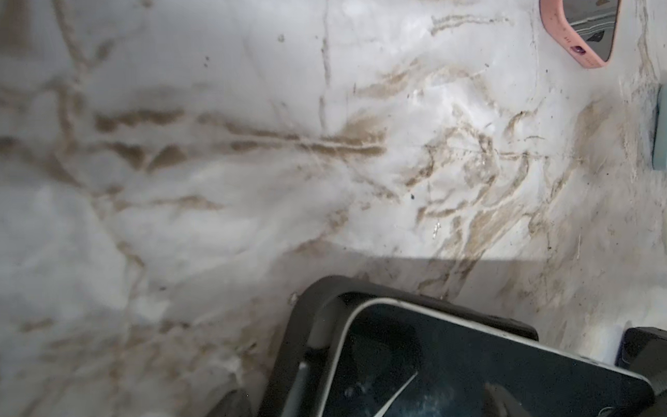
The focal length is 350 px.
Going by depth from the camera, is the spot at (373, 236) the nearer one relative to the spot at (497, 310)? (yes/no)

Yes.

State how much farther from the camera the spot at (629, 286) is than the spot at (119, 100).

By about 20.3 cm.

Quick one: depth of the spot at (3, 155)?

Its depth is about 7.1 cm.

